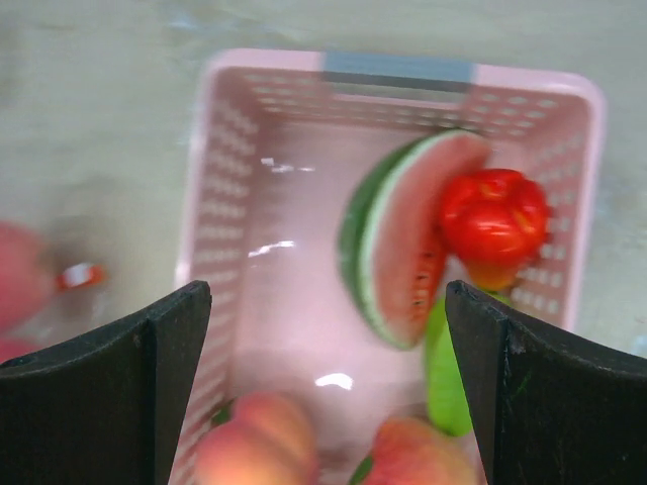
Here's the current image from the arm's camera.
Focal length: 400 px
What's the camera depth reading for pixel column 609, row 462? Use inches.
Around 2.6 in.

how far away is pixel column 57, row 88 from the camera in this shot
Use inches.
Around 12.5 in.

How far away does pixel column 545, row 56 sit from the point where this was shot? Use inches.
Around 10.8 in.

